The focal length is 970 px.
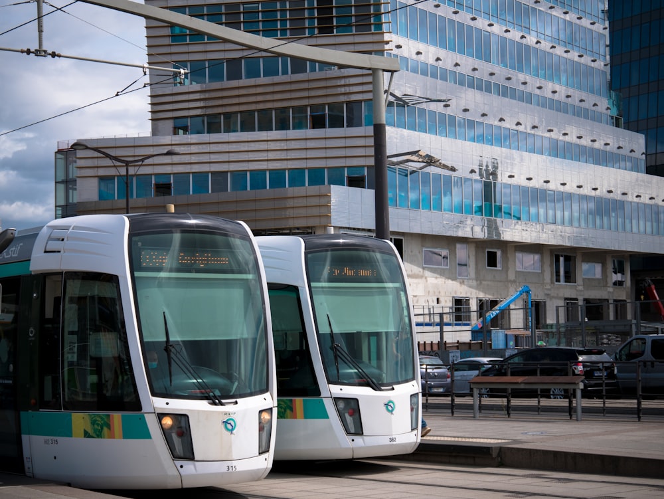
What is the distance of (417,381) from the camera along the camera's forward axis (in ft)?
41.3

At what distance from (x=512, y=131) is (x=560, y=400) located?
33644 millimetres

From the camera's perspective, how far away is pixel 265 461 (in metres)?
10.0

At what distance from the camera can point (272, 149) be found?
159 feet

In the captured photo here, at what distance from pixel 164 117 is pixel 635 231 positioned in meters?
31.4

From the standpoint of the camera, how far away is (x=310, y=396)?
12.0 m

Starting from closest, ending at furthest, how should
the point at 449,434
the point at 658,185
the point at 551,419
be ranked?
the point at 449,434
the point at 551,419
the point at 658,185

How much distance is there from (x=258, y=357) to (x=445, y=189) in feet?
137

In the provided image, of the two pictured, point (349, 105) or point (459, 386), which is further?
point (349, 105)

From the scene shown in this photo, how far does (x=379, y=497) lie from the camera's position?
403 inches

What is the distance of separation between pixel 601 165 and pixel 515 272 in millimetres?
10847

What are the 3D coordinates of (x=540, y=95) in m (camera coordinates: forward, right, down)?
(60.50, 12.95, -9.59)

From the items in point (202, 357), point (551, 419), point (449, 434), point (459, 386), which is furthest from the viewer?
point (459, 386)

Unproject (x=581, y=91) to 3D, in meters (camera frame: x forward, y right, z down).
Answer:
(63.97, 16.45, -10.40)

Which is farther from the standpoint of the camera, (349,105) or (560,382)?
(349,105)

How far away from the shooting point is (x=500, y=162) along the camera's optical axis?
178 ft

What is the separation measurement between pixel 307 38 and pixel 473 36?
464 inches

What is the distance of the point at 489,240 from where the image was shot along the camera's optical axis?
5444 centimetres

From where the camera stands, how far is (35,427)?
33.9 feet

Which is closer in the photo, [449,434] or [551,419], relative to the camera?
[449,434]

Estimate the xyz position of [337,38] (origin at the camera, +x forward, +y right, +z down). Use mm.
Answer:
(49281, 286, -10669)

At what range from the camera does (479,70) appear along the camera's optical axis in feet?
185

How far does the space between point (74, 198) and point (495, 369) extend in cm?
4218
